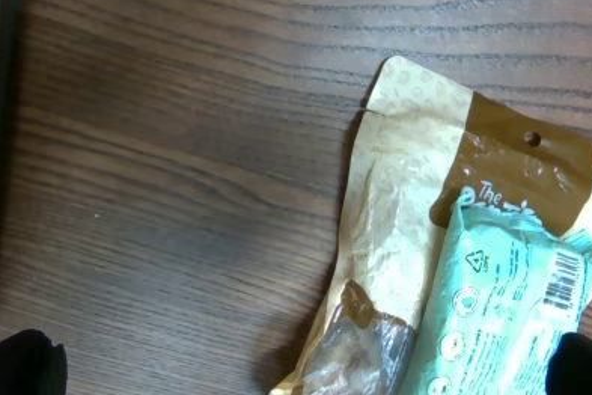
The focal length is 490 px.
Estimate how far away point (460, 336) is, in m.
0.201
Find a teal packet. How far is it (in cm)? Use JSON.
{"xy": [517, 275], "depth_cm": 20.6}
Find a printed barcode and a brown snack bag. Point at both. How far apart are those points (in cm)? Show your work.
Printed barcode: pixel (567, 267), depth ≈ 21.4 cm
Brown snack bag: pixel (443, 140), depth ≈ 21.4 cm
Difference across the image ≈ 7.8 cm
Depth difference = 21.4 - 21.4 = 0.0 cm
Total distance = √(difference across the image² + depth difference²) = √(7.8² + 0.0²) = 7.8 cm
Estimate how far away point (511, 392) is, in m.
0.214
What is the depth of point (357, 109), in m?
0.226
